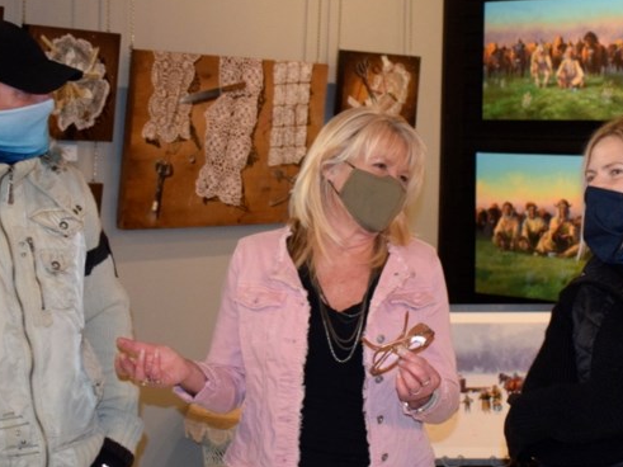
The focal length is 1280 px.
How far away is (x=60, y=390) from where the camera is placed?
2.48 meters

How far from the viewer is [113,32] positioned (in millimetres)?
4847

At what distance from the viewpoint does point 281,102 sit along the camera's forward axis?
5.33 m

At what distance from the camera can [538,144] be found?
5.98m

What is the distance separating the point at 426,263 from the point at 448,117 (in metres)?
3.61

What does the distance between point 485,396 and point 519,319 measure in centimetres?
37

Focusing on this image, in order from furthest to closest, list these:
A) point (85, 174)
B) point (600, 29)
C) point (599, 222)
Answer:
point (600, 29) > point (85, 174) > point (599, 222)

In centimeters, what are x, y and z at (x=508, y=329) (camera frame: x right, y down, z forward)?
(86, 42, 553)

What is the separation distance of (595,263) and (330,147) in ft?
1.94

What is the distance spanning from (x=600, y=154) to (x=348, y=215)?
55 cm

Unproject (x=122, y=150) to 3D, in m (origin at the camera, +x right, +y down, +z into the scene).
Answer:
(-0.71, -0.31, 4.89)

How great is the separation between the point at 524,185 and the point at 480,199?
0.83ft

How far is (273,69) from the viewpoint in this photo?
5.28 m

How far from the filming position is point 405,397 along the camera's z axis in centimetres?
245

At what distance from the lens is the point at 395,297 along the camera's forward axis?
261 cm

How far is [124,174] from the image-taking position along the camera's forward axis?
4.87m

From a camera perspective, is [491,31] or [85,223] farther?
[491,31]

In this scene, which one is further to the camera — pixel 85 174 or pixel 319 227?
pixel 85 174

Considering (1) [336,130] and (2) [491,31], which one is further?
(2) [491,31]

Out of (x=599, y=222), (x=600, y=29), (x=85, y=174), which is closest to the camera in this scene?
(x=599, y=222)

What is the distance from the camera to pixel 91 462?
2537 mm

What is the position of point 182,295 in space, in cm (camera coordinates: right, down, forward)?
(-52, 25, 518)

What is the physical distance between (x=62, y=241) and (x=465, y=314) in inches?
126
